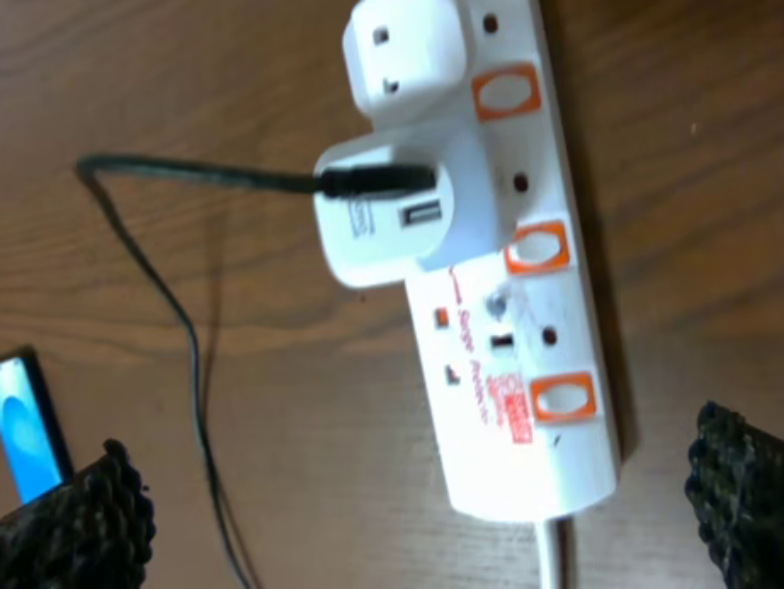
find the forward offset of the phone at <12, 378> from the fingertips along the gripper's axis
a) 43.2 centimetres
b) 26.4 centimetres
b
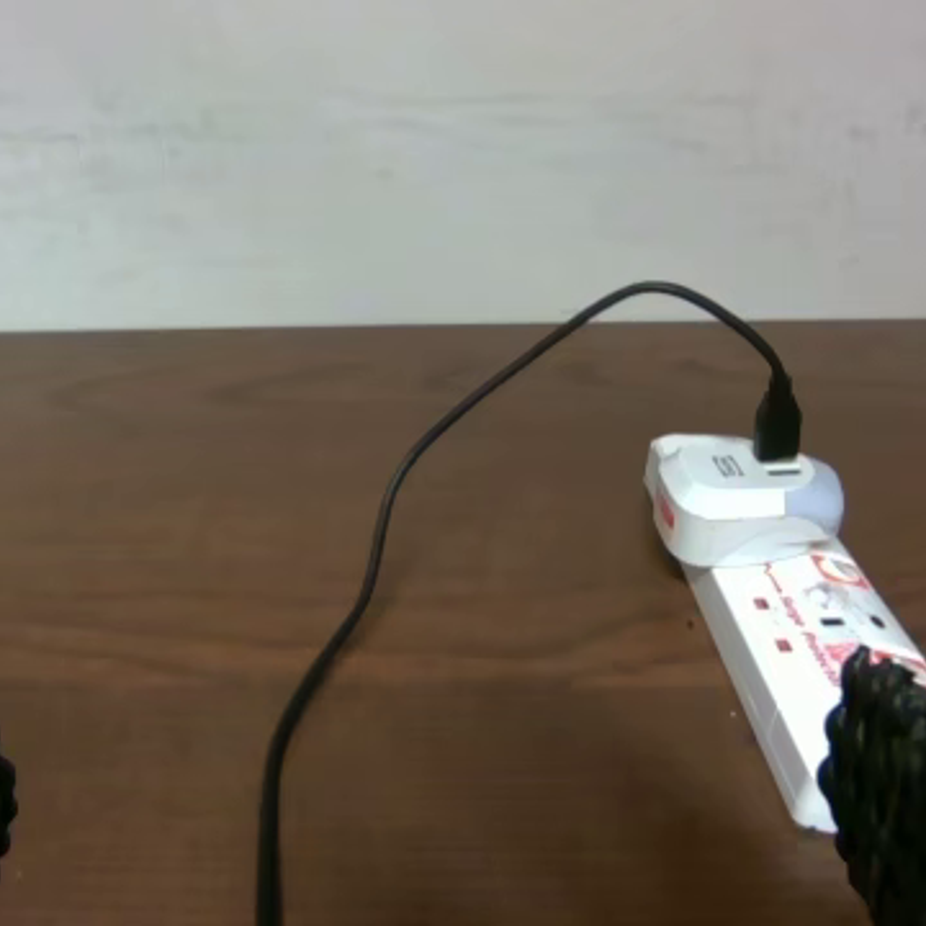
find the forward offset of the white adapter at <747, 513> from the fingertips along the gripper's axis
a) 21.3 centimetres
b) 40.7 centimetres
a
